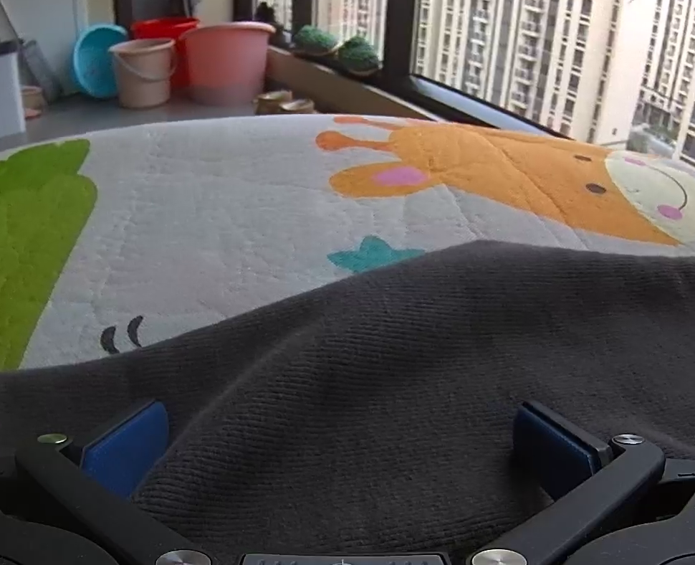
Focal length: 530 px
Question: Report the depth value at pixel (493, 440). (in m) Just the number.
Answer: 0.132

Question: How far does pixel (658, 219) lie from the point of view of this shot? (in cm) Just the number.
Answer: 28.3

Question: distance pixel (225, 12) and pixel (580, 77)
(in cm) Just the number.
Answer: 201.1

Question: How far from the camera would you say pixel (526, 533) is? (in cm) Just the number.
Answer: 6.7

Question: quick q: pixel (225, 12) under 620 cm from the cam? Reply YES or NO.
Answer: YES

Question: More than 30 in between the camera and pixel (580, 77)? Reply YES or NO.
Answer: YES

